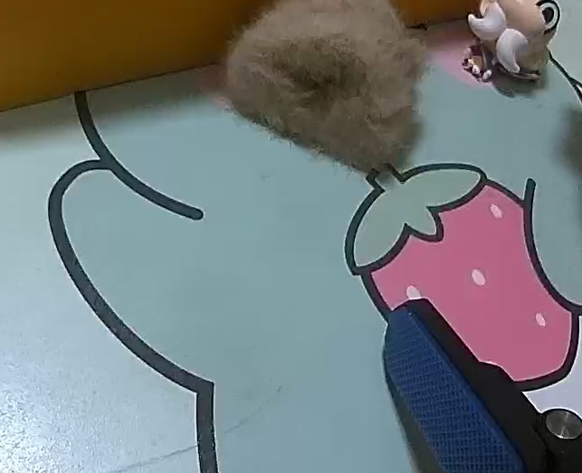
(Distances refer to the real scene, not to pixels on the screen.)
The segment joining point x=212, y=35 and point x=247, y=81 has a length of 2 cm.
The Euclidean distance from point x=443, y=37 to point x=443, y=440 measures 17 cm.
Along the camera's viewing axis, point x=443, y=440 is 9 cm out.
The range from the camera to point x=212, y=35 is 16 cm.
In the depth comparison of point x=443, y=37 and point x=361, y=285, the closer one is point x=361, y=285.
